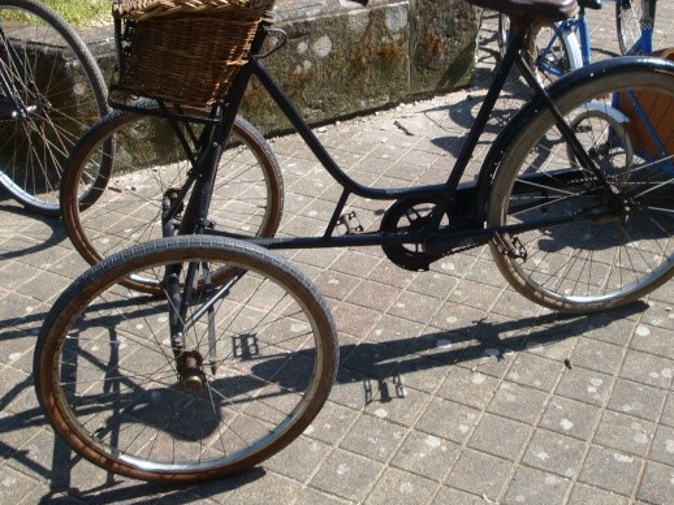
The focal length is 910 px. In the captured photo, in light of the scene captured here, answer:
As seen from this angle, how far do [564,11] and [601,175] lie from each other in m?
0.71

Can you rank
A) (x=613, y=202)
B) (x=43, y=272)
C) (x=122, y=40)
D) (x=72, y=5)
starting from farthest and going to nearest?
(x=72, y=5) → (x=43, y=272) → (x=613, y=202) → (x=122, y=40)

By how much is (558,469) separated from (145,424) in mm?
1370

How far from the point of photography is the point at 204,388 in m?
3.22

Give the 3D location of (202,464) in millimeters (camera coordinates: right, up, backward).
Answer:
(-413, -651, -2893)

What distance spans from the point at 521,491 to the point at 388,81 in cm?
307

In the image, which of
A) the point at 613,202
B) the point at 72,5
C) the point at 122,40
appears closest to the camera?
the point at 122,40

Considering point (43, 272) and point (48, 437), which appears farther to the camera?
point (43, 272)

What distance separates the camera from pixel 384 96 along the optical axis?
5.38 meters

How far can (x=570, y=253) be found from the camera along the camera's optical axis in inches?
157

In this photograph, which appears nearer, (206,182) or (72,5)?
(206,182)

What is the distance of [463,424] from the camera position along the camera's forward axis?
309 centimetres

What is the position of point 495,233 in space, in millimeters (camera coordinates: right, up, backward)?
(567, 67, -3250)

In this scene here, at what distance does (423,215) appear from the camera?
3252 millimetres

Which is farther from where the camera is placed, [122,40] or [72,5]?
[72,5]

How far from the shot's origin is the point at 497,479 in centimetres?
288

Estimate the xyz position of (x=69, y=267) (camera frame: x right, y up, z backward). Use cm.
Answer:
(-114, -6, -401)

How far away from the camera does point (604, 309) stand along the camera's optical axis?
11.8 feet

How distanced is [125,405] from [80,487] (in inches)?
14.7

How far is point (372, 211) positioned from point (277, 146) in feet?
2.98

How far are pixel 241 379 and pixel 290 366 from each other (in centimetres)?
19

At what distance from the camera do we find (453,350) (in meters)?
3.44

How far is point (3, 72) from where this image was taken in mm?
4251
